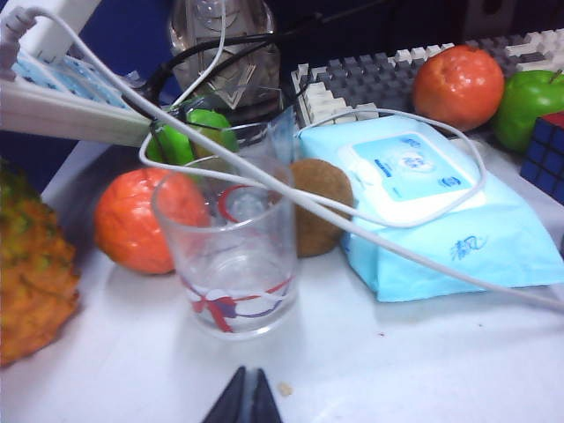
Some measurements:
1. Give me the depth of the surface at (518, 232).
25.1 centimetres
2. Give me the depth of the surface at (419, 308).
25.4 centimetres
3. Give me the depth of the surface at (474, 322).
24.3 centimetres
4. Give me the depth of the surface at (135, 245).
25.9 centimetres
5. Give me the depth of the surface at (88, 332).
26.2 centimetres
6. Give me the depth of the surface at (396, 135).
35.2 centimetres
